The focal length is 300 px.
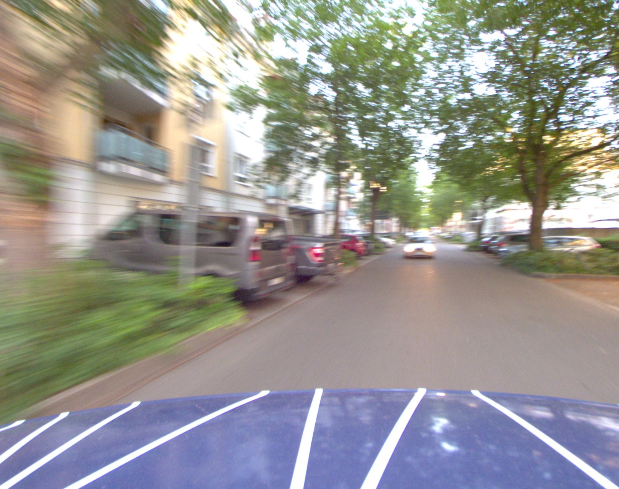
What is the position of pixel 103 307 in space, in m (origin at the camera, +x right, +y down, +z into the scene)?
(-2.83, 0.86, 4.29)

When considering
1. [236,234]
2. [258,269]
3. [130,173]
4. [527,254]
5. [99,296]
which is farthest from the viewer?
[527,254]

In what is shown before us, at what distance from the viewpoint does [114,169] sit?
9.08 m

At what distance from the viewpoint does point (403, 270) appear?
1359 cm

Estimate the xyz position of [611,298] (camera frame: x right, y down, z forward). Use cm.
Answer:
(798, 143, 784)

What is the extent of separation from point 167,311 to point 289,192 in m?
19.3

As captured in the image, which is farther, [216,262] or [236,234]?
[236,234]

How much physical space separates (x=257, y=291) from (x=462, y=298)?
535 centimetres

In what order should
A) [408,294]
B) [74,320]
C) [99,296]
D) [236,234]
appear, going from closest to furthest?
[74,320]
[99,296]
[236,234]
[408,294]

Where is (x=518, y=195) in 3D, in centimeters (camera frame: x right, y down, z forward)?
(1293, -302, 1840)

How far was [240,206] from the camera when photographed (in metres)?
16.7

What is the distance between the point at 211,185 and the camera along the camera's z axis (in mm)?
14426

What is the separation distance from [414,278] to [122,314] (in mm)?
9459

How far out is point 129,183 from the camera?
10.5 metres

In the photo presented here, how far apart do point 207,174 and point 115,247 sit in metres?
9.56

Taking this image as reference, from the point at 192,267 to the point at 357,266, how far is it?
9142 mm

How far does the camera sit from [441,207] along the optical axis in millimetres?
54084

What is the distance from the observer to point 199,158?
4717 mm

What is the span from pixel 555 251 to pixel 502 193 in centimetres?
594

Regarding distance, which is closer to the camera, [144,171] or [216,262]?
[216,262]

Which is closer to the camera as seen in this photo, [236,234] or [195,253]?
[195,253]

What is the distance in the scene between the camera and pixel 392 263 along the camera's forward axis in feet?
54.1

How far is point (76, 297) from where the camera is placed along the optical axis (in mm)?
4211
